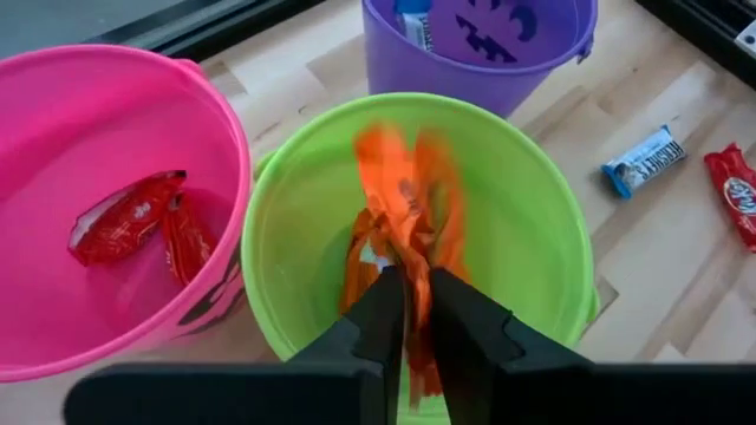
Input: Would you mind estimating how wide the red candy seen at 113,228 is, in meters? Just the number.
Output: 0.03
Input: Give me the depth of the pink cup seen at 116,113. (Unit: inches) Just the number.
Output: 8
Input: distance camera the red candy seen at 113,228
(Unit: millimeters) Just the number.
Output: 239
